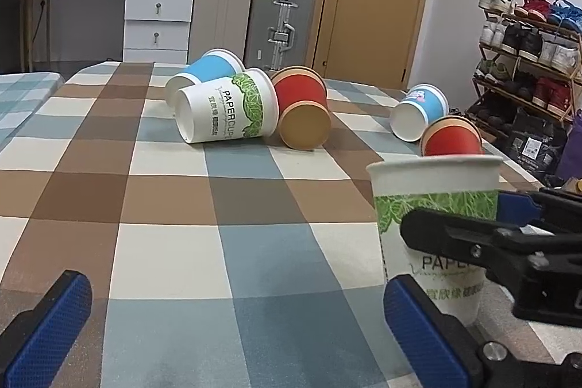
<question>To drag the blue cup at <423, 105> away from the white cup at <234, 107>, should I pull it rightward in the picture?</question>
<answer>yes</answer>
<question>If the red cup at <451, 136> is dragged toward the white cup at <234, 107>, which side of the red cup at <451, 136> trails, right or left?</question>
<answer>right</answer>
